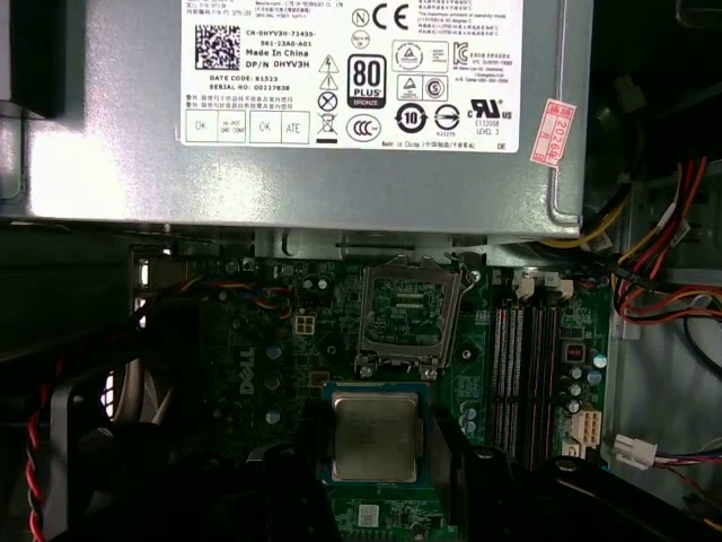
[INFO] estimated 3D distance, the grey labelled power-supply box at 292,114 to the cpu at 375,434: 11.0 cm
[INFO] distance camera to the open metal-framed socket at 408,316: 24.6 cm
[INFO] camera depth of the grey labelled power-supply box at 292,114: 10.1 cm
